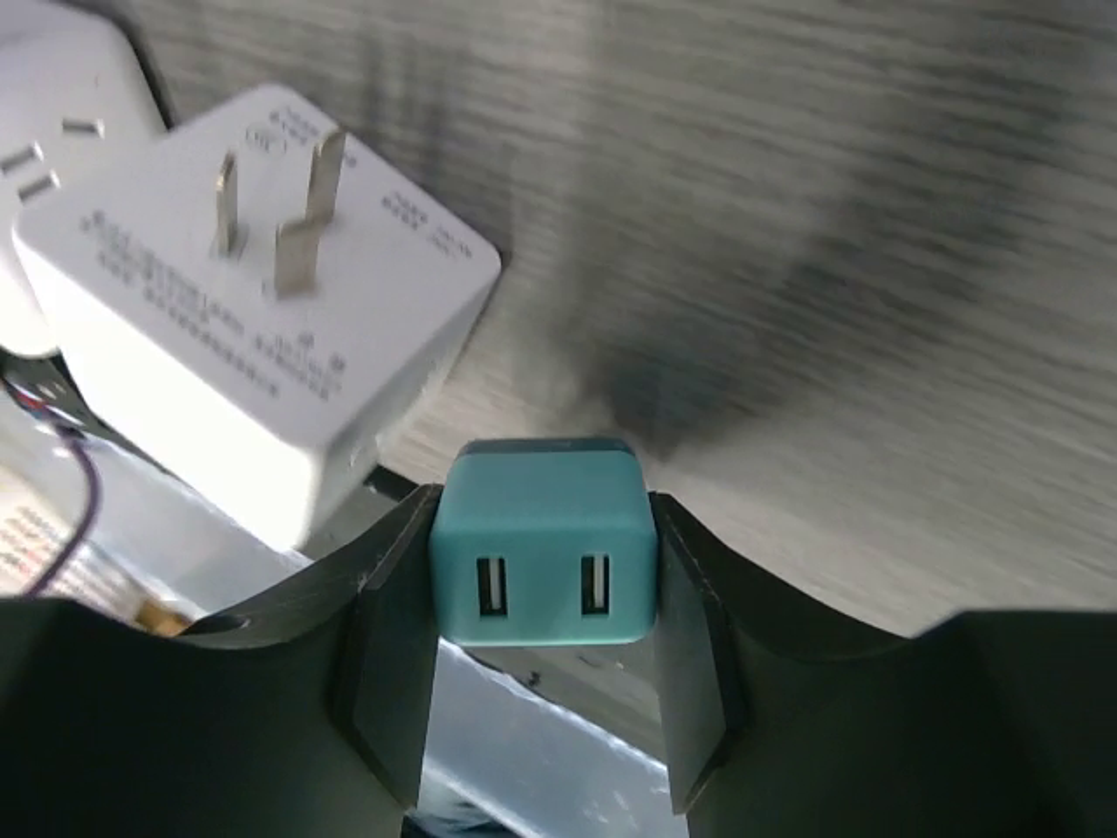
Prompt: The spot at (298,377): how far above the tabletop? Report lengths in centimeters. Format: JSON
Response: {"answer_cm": 4.8}

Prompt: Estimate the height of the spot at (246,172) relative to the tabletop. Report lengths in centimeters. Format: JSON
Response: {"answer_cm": 2.3}

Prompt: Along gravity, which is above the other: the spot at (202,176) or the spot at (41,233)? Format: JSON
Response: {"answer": "spot at (41,233)"}

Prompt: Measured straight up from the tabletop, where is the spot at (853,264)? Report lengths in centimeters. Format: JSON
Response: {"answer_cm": 0.0}

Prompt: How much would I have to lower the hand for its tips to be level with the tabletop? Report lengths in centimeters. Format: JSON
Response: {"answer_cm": 2.3}

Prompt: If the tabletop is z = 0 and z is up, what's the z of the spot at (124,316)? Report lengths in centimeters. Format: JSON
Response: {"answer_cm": 5.8}

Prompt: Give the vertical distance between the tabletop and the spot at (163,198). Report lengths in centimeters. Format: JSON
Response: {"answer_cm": 3.8}

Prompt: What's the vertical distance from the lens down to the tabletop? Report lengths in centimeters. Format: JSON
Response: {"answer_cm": 9.6}

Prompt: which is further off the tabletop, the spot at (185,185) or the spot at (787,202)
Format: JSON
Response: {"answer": "spot at (185,185)"}

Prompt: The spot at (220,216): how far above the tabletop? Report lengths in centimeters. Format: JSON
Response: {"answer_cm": 3.6}

